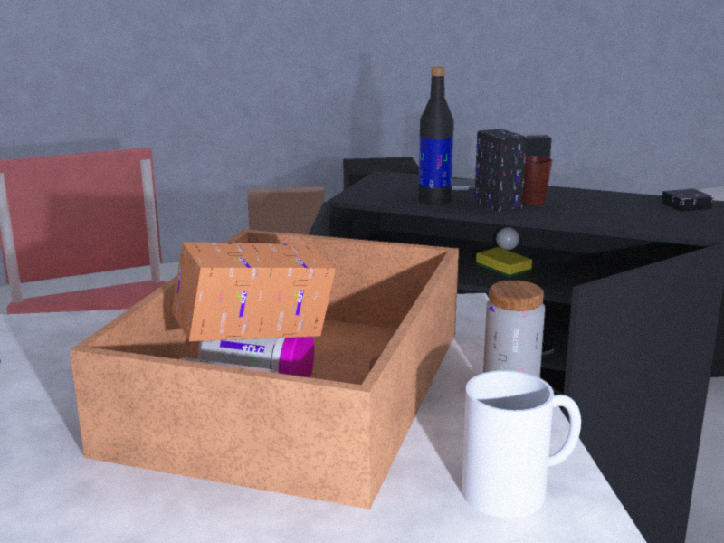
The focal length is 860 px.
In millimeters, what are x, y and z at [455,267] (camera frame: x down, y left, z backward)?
(-5, -119, -1091)

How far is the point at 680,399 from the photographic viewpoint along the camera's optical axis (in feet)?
5.68

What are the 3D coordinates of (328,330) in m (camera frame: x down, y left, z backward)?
(0.079, 0.044, -1.144)

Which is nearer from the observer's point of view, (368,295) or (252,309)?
(252,309)

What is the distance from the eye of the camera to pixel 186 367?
78.8cm

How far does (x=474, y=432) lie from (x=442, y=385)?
0.805 ft

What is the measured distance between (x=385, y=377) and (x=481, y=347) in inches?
13.18

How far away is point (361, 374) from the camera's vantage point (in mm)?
1025

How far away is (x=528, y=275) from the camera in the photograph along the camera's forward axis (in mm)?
1969

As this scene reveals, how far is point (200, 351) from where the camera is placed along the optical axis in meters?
0.95

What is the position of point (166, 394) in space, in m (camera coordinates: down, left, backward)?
(0.115, 0.183, -0.805)

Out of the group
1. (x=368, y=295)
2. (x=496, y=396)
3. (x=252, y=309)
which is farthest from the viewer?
(x=368, y=295)

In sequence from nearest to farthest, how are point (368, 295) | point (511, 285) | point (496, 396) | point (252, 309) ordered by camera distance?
point (496, 396)
point (252, 309)
point (511, 285)
point (368, 295)

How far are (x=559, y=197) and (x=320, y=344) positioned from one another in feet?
3.48

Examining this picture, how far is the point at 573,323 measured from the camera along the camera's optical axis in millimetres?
1478

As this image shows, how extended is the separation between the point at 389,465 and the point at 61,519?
1.007 feet

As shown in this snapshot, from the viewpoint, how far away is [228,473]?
2.675 ft

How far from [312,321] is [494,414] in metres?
0.27

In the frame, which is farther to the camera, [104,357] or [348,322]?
[348,322]

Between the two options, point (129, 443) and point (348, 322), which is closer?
point (129, 443)

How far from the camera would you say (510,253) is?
2.02 meters

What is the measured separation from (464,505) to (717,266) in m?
1.09

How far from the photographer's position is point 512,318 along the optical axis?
3.087 feet
